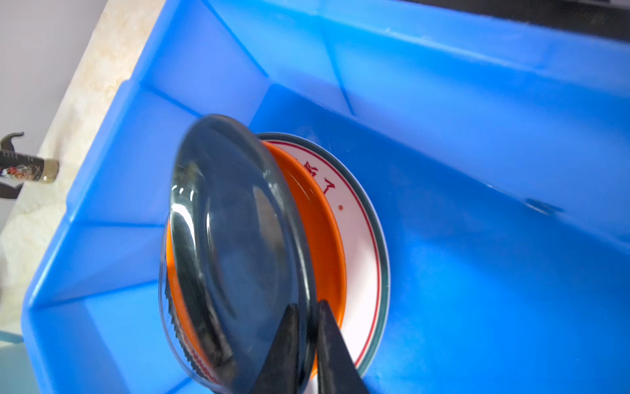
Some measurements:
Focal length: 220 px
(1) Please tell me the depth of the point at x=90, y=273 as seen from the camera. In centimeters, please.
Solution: 16.7
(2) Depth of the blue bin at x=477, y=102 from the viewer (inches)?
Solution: 3.2
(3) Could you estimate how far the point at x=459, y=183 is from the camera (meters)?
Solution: 0.141
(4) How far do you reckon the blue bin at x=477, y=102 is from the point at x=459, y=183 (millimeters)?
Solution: 74
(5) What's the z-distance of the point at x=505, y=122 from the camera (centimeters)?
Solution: 8.2
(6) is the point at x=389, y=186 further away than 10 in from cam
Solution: No
